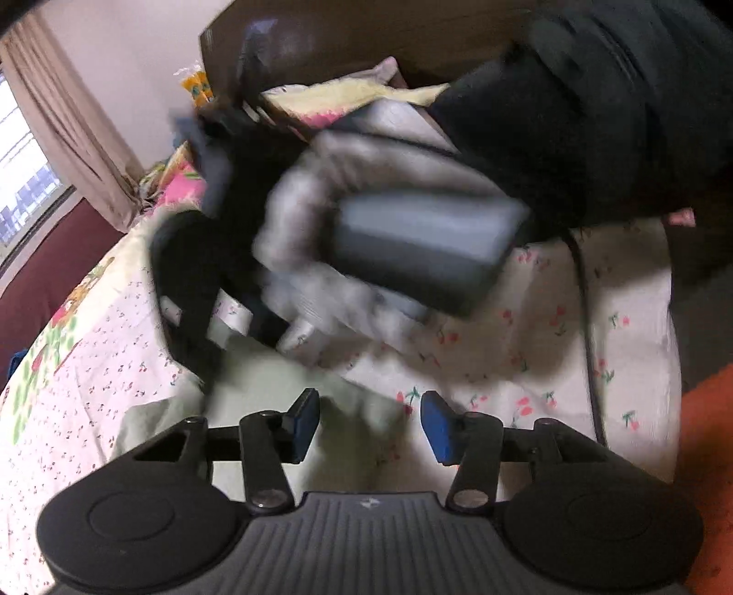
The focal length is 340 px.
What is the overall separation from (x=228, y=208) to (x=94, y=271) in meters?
1.110

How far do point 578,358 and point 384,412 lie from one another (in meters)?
0.108

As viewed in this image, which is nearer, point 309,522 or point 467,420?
point 309,522

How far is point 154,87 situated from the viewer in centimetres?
153.1

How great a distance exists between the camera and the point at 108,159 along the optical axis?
1458mm

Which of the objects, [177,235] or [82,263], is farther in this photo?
[82,263]

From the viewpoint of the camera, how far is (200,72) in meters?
1.138

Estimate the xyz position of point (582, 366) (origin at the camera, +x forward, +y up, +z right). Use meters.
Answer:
(0.149, -0.026, 0.110)

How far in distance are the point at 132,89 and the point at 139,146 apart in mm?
430

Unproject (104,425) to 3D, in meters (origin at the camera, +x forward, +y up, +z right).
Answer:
(0.279, -0.122, -0.294)

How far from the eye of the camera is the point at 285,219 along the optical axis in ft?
0.381

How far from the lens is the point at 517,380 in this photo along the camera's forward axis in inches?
6.42

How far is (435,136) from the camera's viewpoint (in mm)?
103

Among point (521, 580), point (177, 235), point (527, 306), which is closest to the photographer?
point (521, 580)

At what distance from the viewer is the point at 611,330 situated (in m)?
0.147

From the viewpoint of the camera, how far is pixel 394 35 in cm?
61.2

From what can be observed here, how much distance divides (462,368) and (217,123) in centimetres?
17.4
